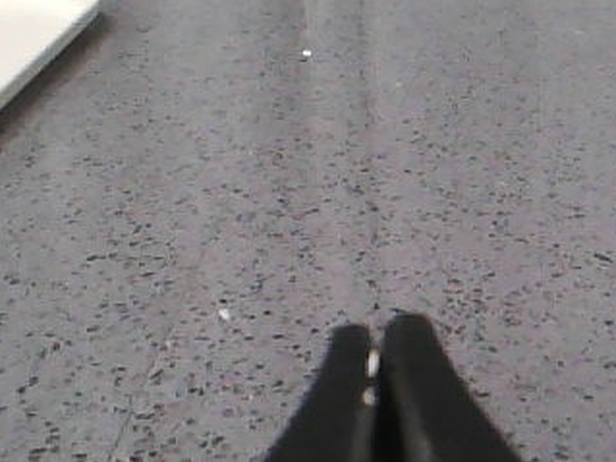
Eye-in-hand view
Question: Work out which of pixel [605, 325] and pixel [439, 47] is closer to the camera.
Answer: Pixel [605, 325].

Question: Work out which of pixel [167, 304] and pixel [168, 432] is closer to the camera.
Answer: Pixel [168, 432].

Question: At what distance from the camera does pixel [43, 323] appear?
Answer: Approximately 26.3 cm.

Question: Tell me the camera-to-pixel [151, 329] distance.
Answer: Approximately 26.1 cm.

